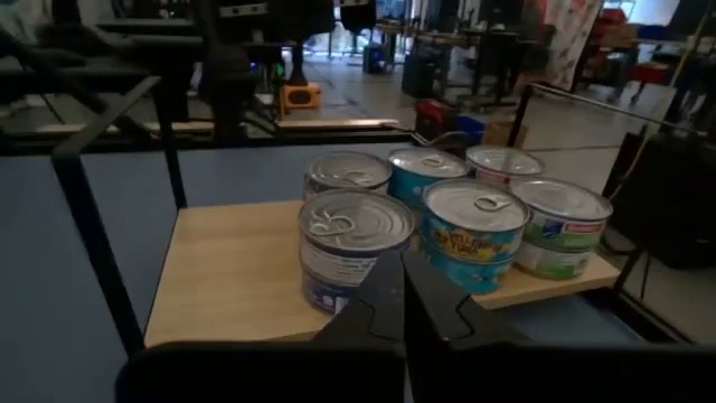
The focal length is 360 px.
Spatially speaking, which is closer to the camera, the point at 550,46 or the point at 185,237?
the point at 185,237

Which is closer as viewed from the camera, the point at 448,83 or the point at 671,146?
the point at 671,146

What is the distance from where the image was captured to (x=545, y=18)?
5434mm

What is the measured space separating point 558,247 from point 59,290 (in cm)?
43.8

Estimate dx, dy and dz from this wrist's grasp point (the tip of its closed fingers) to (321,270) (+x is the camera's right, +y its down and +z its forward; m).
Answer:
(-0.037, 0.026, 0.136)

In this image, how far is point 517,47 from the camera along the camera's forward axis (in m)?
4.44

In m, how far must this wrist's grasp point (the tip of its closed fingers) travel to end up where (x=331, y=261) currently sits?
0.13

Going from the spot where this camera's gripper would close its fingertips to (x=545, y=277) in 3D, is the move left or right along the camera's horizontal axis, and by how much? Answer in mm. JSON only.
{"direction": "right", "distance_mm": 150}

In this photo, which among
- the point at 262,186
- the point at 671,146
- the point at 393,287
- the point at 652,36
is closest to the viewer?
the point at 393,287

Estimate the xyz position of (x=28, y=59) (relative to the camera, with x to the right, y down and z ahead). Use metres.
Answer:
(-0.497, -0.216, 0.539)

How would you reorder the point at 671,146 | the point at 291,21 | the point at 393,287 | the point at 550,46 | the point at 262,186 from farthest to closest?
1. the point at 550,46
2. the point at 671,146
3. the point at 262,186
4. the point at 291,21
5. the point at 393,287

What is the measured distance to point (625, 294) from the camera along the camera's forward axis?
34.0 cm

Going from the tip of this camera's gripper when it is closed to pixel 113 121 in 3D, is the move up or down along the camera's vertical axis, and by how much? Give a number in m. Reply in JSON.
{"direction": "up", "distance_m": 0.066}

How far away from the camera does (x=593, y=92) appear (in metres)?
5.07

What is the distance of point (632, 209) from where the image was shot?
1988 millimetres

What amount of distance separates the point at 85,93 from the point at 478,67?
14.945 feet

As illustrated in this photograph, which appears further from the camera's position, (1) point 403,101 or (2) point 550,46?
(2) point 550,46

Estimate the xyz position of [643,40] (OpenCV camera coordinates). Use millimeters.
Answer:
(3440, -1985, 4377)

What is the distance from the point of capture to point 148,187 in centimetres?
50.5

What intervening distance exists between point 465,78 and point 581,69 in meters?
1.76

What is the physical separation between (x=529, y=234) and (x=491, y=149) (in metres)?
0.14

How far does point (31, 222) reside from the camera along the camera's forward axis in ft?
1.35

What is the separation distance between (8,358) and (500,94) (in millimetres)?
5123

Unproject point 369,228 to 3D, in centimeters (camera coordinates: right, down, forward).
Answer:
(0.6, 1.7, 25.1)

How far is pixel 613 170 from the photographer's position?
213.2 centimetres

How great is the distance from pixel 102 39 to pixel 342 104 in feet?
10.24

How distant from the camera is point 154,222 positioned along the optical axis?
43.3cm
